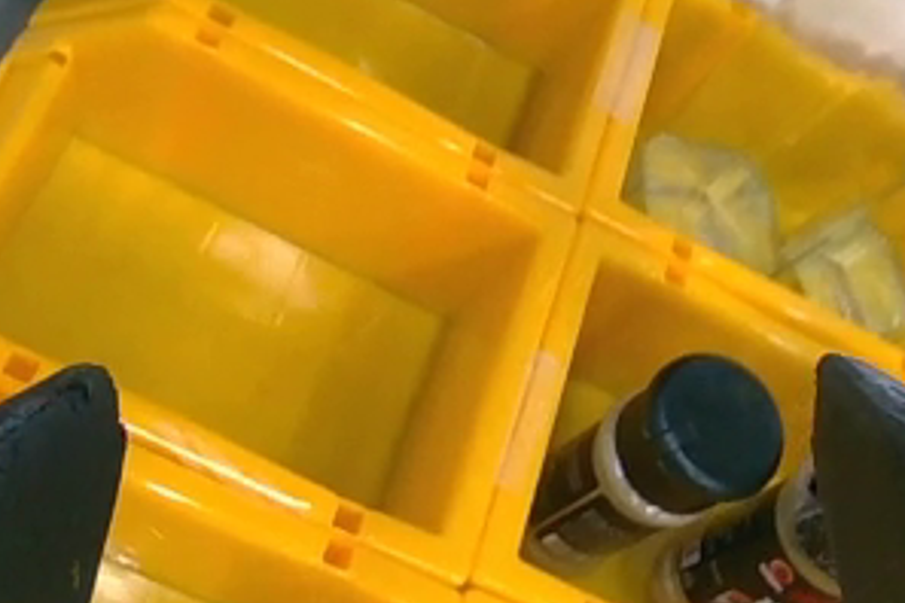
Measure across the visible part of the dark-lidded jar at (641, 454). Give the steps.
True span ≈ 3.7 cm
Edge pixels: (621, 406), (671, 527)
Apparent span = √((671 - 621)² + (527 - 406)²) = 131 px
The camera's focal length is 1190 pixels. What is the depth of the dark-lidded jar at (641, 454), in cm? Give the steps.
Distance = focal length × true span / apparent span = 1190 × 3.7 / 131 = 33.6 cm
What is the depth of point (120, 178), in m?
0.40
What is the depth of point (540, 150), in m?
0.41
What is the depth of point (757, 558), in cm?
33.5
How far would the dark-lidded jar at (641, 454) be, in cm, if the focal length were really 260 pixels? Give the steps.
Distance = focal length × true span / apparent span = 260 × 3.7 / 131 = 7.3 cm
